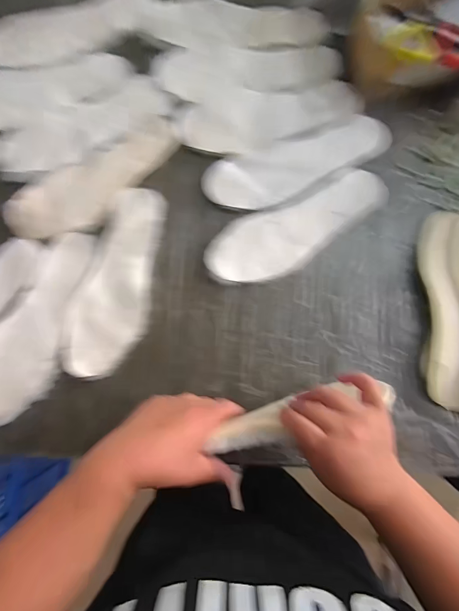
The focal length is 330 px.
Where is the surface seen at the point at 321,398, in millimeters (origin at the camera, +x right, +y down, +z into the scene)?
(89, 90, 319)

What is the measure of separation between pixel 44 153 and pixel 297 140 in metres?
0.358

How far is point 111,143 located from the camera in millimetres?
471

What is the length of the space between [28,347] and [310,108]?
19.94 inches

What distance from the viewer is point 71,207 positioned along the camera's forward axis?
461 mm

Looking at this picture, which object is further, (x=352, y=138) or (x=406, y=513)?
(x=352, y=138)

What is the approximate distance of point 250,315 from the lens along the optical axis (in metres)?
0.451

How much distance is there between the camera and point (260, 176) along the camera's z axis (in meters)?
0.469

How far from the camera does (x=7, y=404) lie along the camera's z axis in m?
0.421

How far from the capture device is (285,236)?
0.452m

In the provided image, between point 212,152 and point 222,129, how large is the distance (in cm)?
3.5

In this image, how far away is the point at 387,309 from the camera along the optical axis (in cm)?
45.0

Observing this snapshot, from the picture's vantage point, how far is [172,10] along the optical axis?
1.614 ft

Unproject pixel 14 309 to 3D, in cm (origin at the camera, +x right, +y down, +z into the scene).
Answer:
(-28.7, 0.5, 43.9)

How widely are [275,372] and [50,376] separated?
295 millimetres

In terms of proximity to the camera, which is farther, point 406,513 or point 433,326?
point 433,326

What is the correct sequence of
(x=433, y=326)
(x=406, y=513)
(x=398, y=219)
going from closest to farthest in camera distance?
(x=406, y=513) < (x=433, y=326) < (x=398, y=219)

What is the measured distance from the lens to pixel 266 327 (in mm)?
450

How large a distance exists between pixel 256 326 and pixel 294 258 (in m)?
0.106

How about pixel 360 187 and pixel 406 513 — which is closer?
pixel 406 513

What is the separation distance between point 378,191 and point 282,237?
0.474 ft

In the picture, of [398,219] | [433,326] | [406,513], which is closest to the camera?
[406,513]

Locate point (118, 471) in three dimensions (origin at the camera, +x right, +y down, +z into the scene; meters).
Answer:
(-0.097, 0.144, 0.286)
